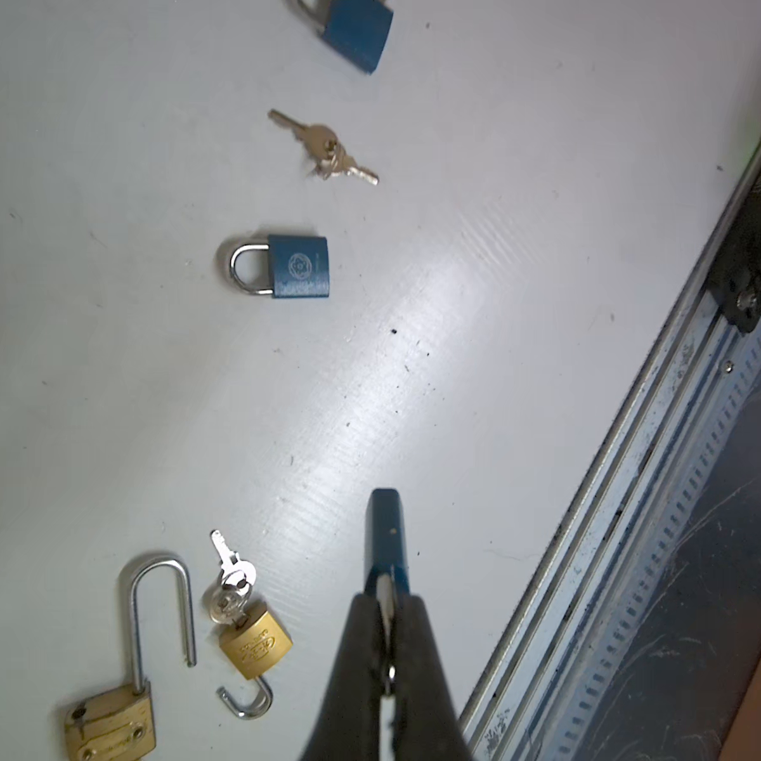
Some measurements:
tool-frame planar gripper move to the blue padlock @ column 297, row 252 - left: 3.7cm, up: 5.3cm
the blue padlock @ column 297, row 252 offset from the jaw tips along pointing direction - 12.0cm
